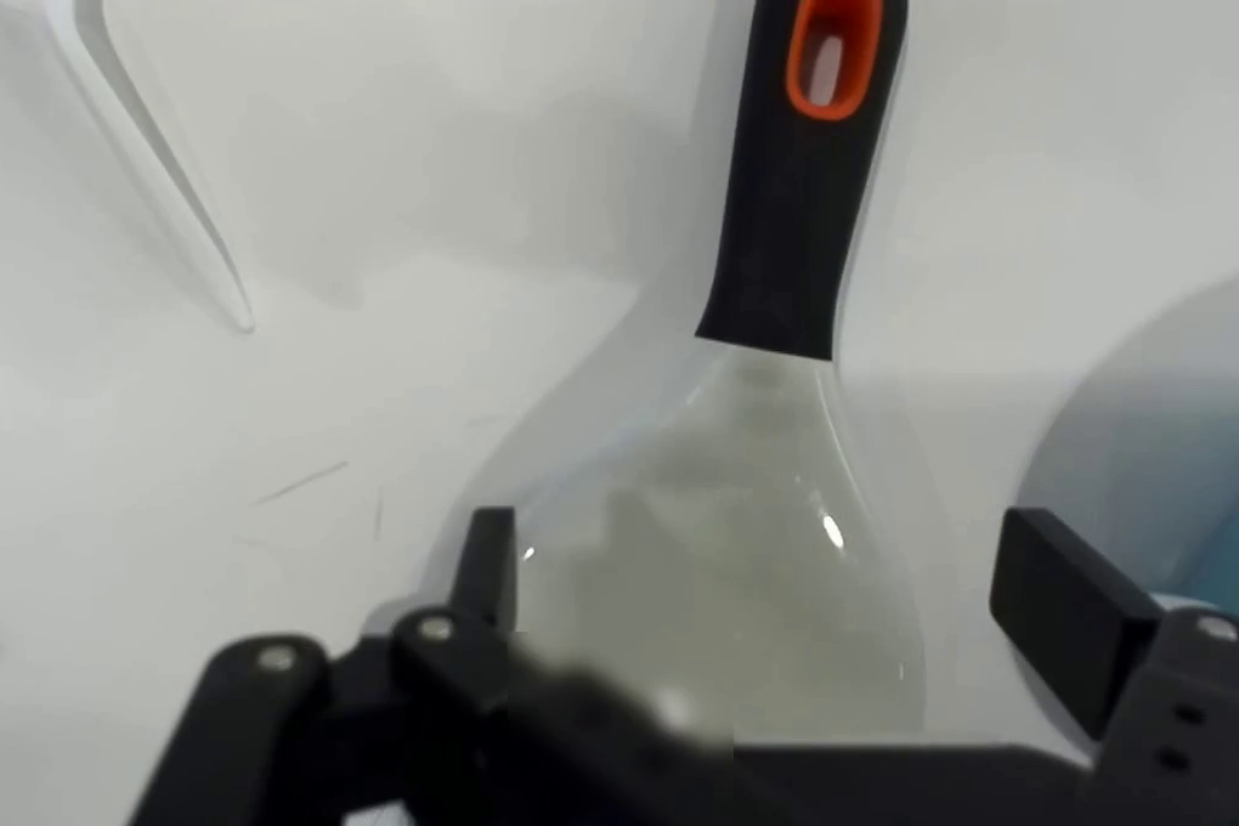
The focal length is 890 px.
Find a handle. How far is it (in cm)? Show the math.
Position in the image: (802, 159)
Endpoints: (733, 157), (867, 180)
Size in pixels = sqrt((867 - 733)^2 + (180 - 157)^2) = 136 px
True size ≈ 3.5 cm
Depth = focal length * true size / size in pixels = 890 * 3.5 / 136 = 22.9 cm
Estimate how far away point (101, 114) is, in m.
0.243
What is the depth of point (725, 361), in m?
0.258
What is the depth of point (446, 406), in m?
0.265
